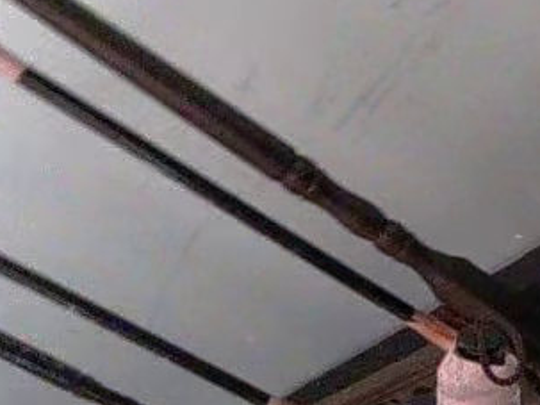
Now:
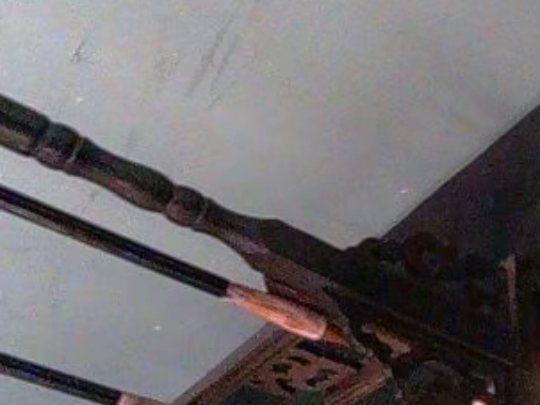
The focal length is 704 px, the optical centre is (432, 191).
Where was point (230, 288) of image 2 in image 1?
[416, 314]
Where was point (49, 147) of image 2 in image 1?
[293, 175]
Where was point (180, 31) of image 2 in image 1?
[345, 71]
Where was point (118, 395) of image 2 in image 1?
[267, 397]
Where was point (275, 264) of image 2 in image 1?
[457, 298]
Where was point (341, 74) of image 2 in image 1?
[483, 124]
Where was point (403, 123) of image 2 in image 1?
[531, 175]
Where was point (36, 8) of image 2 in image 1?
[222, 38]
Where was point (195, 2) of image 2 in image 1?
[365, 48]
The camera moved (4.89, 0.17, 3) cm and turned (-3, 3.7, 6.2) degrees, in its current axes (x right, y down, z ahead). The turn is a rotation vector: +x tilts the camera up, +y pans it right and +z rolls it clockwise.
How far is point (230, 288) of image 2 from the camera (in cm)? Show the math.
In image 1: (416, 314)
Lens distortion: small
Corrected for the turn = (416, 314) rotated by (3, -3.7, -6.2) degrees = (382, 280)
Shift in x = 382 - 230 = 152 px
Pixels from centre = 382 - 432 = -50 px
Depth = (focal length * move right - pixels from centre * move ahead) / shift = (704 * 4.89 - (-50) * 3) / 152 = (3442.56 - (-150)) / 152 = 3592.56 / 152 = 23.6 cm
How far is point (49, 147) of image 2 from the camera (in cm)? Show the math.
In image 1: (293, 175)
Lens distortion: small
Corrected for the turn = (293, 175) rotated by (3, -3.7, -6.2) degrees = (242, 155)
Shift in x = 242 - 49 = 193 px
Pixels from centre = 242 - 432 = -190 px
Depth = (focal length * move right - pixels from centre * move ahead) / shift = (704 * 4.89 - (-190) * 3) / 193 = (3442.56 - (-570)) / 193 = 4012.56 / 193 = 20.8 cm
